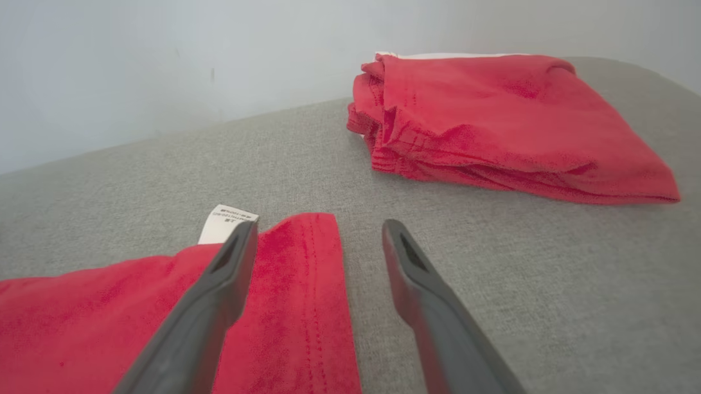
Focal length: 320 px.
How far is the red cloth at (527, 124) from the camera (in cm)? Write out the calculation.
True size ≈ 15.4 cm
Endpoints: (354, 100), (642, 140)
Apparent size = √((642 − 354)² + (140 − 100)²) = 291 px
Distance = focal length × true size ÷ apparent size = 320 × 15.4 ÷ 291 = 16.9 cm
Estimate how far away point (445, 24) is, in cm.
39.2
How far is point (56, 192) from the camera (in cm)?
22.0
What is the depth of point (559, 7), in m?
0.39
